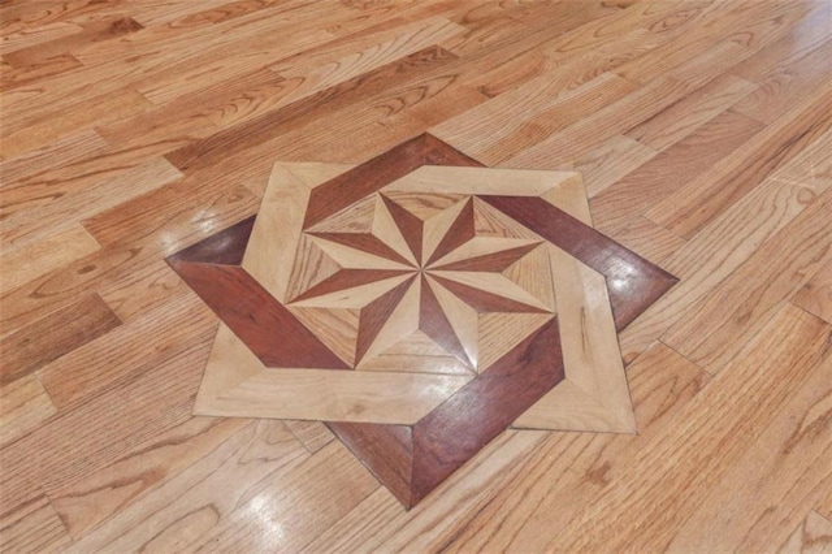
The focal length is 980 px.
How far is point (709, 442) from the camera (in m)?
1.52
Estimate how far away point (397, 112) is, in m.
2.17
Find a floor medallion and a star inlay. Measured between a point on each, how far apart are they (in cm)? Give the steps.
Floor medallion: at (421, 307), depth ≈ 169.5 cm
Star inlay: at (420, 277), depth ≈ 174.7 cm
Offset across the image ≈ 5.2 cm
Depth offset = 174.7 - 169.5 = 5.2 cm
Straight-line distance = √(offset across the image² + depth offset²) = √(5.2² + 5.2²) = 7.4 cm
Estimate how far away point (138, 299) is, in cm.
172.5
